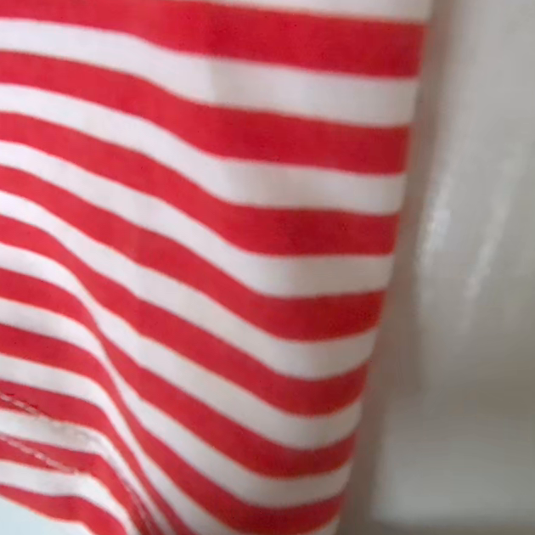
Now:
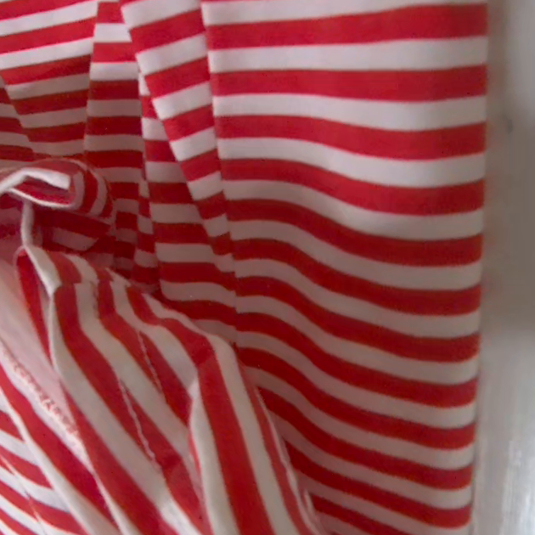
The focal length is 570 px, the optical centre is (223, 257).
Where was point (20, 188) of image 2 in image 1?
out of view
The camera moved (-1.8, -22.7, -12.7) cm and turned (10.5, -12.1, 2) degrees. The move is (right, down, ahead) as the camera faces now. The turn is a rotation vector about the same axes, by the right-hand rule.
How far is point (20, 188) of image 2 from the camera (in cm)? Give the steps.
Same point in image 1: out of view, so can't triangulate
Depth ≈ 15.8 cm
